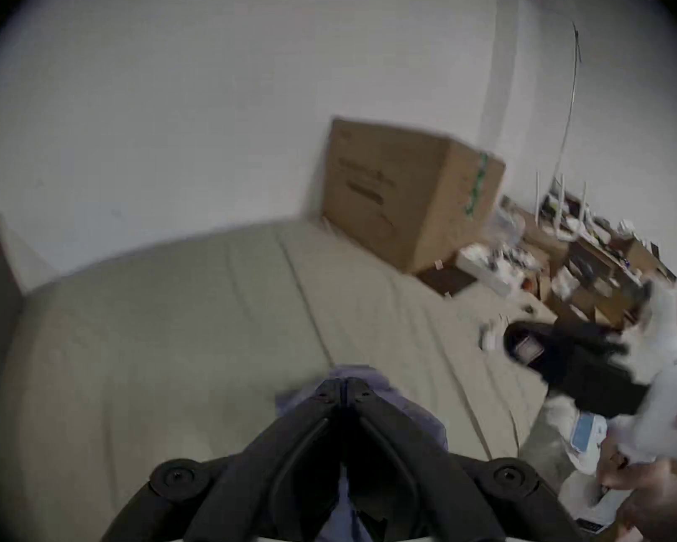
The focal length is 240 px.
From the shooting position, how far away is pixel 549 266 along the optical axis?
1.083 m

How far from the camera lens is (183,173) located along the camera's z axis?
72.0 cm

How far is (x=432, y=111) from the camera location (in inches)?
47.92

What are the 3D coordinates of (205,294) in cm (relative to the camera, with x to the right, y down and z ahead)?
(-35.6, 5.8, 57.5)

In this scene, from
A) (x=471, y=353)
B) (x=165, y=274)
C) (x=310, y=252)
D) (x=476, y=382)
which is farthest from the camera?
(x=310, y=252)

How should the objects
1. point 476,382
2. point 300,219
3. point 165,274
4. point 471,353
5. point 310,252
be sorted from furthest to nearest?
1. point 300,219
2. point 310,252
3. point 165,274
4. point 471,353
5. point 476,382

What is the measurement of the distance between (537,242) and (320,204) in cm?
139.6

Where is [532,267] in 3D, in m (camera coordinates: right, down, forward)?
(1.029, -0.035, 0.988)

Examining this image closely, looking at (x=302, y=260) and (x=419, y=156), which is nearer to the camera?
(x=419, y=156)

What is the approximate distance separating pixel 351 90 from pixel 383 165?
0.496 meters

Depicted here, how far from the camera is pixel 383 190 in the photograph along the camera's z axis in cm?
80.4

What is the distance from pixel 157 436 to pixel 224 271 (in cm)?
49.3

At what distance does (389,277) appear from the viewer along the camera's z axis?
0.772 m

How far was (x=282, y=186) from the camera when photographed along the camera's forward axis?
1.006 metres

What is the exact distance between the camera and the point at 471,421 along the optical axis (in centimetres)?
36.8

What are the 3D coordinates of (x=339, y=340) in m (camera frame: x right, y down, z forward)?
(0.003, 0.155, 0.517)

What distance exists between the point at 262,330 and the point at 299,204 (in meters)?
0.751

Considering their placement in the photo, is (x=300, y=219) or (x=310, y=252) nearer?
(x=310, y=252)

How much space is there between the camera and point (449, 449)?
1.047 ft

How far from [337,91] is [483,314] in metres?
1.080

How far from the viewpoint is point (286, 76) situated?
0.728m

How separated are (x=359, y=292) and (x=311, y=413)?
60.5 centimetres

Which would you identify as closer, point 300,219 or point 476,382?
point 476,382
